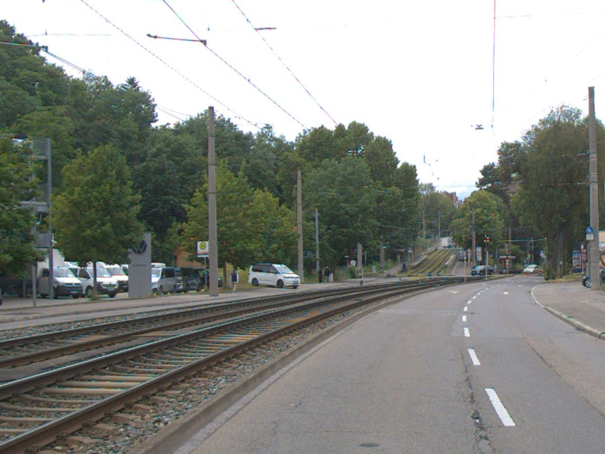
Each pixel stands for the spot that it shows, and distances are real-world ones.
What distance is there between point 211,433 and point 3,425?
8.16ft

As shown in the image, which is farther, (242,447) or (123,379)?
(123,379)

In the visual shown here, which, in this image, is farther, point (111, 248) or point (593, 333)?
point (111, 248)

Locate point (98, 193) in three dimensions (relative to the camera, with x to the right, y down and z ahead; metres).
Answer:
(-10.65, -1.66, 50.86)

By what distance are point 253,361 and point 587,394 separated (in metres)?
5.58

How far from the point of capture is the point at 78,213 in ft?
167

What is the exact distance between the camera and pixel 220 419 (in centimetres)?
937

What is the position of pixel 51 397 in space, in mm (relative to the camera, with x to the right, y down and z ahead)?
(-3018, 1974, 11667)

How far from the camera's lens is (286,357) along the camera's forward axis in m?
14.3

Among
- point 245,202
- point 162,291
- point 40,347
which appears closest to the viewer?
point 40,347

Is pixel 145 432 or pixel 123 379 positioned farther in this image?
pixel 123 379

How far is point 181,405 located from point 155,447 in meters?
2.87

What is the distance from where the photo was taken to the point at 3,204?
42.1 meters

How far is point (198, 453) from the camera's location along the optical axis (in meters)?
7.80

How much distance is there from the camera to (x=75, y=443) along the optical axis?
8.41m

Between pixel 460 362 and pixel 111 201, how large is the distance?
124 feet

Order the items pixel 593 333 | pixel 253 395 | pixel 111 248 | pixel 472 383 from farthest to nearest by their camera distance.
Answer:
1. pixel 111 248
2. pixel 593 333
3. pixel 472 383
4. pixel 253 395

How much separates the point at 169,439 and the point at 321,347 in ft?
32.7

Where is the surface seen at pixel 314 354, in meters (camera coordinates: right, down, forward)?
(0.21, 2.12, 16.30)

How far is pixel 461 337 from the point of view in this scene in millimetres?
20529

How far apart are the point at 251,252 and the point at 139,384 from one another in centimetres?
6084

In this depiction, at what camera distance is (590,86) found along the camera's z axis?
173 ft

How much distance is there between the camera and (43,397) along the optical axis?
11627 millimetres
